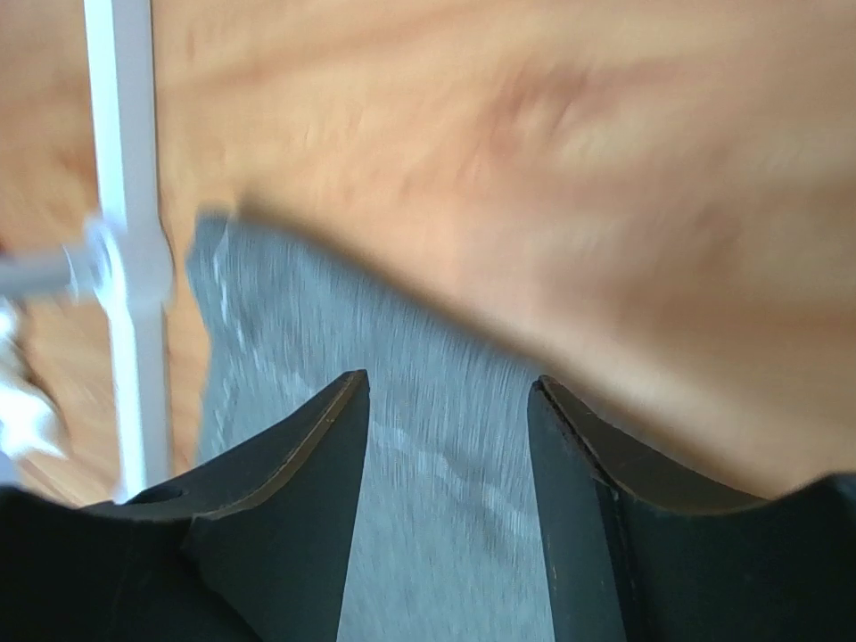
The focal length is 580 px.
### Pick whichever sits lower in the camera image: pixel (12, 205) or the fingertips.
the fingertips

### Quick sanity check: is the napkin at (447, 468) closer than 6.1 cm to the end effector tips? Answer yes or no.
no

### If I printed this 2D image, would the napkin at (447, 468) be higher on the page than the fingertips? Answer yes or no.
no

